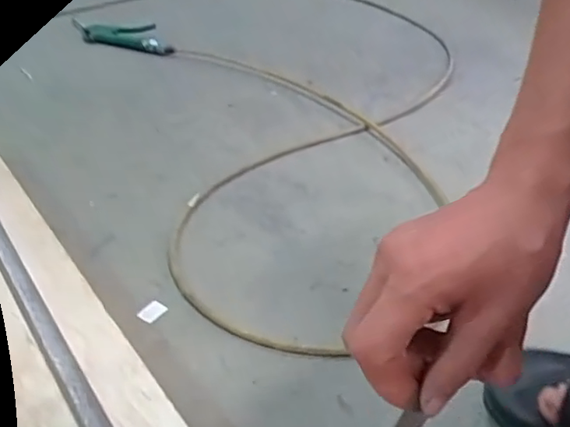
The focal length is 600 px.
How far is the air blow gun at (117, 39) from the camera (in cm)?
103.6
